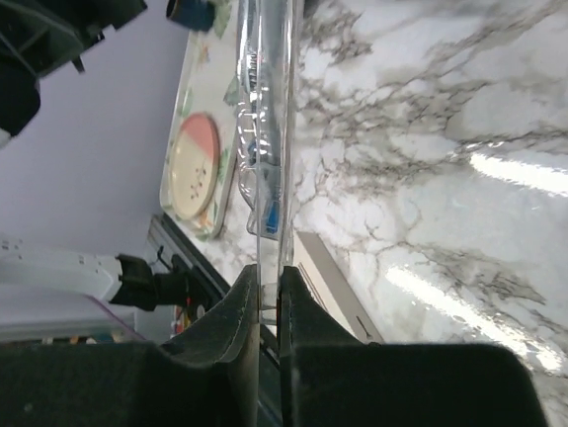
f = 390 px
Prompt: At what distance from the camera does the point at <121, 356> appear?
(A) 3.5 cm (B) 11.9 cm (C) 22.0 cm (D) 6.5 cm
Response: A

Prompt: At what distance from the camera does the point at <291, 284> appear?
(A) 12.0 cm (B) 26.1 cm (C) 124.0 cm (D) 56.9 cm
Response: A

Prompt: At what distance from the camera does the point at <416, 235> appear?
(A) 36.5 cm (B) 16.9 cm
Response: A

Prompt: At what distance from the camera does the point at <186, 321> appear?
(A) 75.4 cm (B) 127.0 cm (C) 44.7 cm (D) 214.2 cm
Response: A

